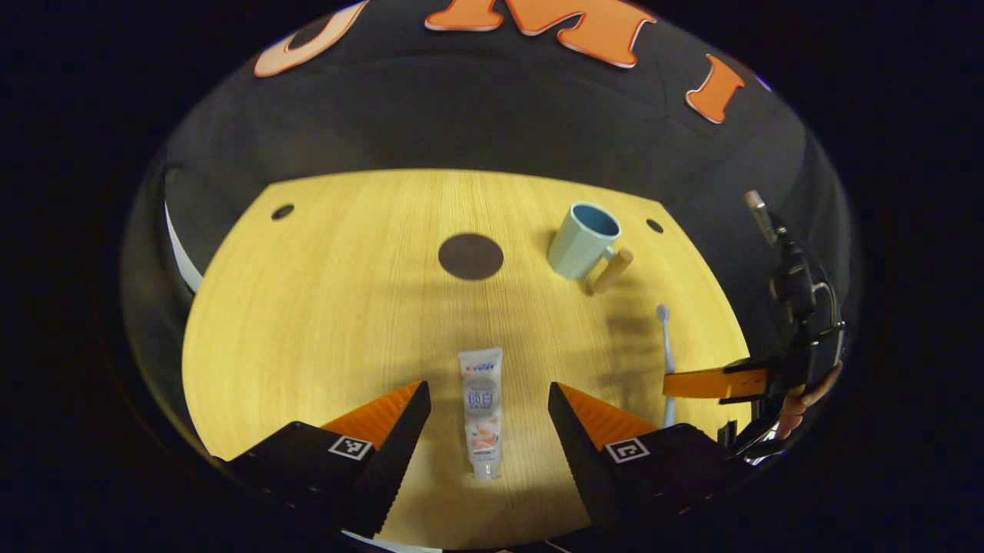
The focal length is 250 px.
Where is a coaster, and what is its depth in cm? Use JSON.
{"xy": [470, 256], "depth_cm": 32.2}
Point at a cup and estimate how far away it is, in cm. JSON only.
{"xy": [580, 240], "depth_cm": 27.0}
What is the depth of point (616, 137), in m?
0.37
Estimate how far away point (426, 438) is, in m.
0.18
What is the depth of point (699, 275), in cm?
40.8
